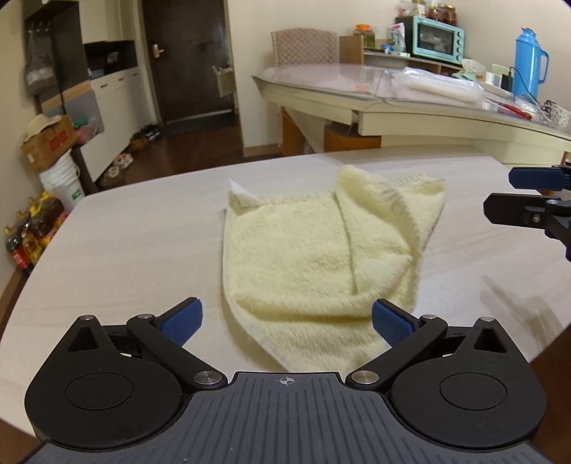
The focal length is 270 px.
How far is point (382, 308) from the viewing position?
12.4 cm

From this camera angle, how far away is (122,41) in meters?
1.863

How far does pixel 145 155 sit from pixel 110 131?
0.457 m

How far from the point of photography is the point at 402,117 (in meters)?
0.384

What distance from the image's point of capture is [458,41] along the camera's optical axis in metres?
1.190

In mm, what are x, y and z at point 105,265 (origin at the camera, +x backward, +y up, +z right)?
(-243, -33, -197)

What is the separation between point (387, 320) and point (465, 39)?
2.150 metres

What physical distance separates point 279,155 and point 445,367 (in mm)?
1961

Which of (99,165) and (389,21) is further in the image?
(99,165)

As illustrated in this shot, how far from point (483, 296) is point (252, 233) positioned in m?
0.230

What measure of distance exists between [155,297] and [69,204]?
1.859m

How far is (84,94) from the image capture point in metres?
1.484

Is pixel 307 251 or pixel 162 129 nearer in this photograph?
pixel 307 251

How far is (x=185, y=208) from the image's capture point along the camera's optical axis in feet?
1.034

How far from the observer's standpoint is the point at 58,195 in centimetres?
130.9

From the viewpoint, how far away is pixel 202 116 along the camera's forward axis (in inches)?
116.24

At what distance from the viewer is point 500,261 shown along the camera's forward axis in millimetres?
210

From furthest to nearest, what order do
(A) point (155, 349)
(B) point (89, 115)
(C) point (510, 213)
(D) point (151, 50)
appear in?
(D) point (151, 50)
(B) point (89, 115)
(C) point (510, 213)
(A) point (155, 349)

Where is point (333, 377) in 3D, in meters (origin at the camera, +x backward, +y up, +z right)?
(-0.060, -0.036, 0.012)

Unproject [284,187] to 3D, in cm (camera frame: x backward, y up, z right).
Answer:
(-33.8, 6.1, -0.1)

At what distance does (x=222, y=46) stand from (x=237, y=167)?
118.52 inches

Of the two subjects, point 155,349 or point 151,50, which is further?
point 151,50

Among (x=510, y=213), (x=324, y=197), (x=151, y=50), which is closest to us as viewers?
(x=510, y=213)
